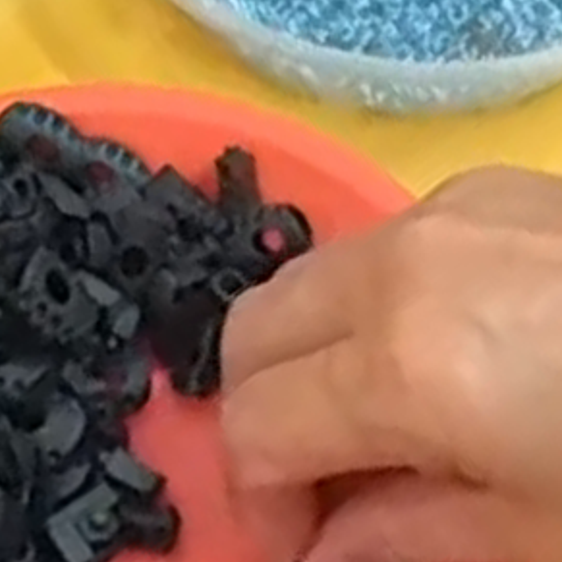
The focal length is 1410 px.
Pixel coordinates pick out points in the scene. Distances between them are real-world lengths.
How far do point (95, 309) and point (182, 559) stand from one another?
2.34 inches

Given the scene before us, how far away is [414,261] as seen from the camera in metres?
0.26

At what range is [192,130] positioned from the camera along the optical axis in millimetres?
353

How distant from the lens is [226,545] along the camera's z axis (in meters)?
0.33

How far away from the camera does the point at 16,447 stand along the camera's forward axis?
0.32 m

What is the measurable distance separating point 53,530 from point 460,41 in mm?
170

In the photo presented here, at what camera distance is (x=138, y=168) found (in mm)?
353

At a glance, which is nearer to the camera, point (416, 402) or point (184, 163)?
point (416, 402)

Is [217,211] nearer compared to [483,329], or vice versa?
[483,329]

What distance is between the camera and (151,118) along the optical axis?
0.35 metres

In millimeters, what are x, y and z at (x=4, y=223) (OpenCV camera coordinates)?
(-61, -13, 320)

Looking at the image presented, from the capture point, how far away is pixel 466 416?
9.82 inches

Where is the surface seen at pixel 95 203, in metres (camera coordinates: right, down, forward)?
(-0.044, -0.019, 0.342)

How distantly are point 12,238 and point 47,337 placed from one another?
23mm

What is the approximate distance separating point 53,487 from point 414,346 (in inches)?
4.30

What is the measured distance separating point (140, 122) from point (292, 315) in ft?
0.30

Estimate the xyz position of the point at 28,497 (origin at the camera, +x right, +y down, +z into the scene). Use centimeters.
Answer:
(-5.4, 4.6, 31.9)

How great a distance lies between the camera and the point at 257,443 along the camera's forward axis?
27.1 centimetres

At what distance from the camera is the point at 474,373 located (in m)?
0.25

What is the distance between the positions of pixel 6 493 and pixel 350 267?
0.314ft
